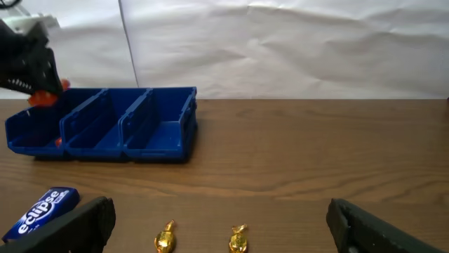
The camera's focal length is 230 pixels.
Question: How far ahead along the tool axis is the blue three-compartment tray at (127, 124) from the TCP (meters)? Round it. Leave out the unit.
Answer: 0.26

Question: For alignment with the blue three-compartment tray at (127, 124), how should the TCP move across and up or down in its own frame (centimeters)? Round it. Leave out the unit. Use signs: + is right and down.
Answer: (-16, 10)

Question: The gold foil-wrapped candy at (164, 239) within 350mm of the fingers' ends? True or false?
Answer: True.

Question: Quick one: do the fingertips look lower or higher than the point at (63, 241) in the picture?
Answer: Higher.

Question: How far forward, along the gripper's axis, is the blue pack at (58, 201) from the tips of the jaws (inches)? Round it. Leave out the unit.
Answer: 5

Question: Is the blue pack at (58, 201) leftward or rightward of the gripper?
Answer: left

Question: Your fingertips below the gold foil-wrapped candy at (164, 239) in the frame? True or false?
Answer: False.

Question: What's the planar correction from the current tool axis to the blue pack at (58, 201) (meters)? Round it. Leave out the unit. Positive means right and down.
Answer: (-0.22, 0.15)

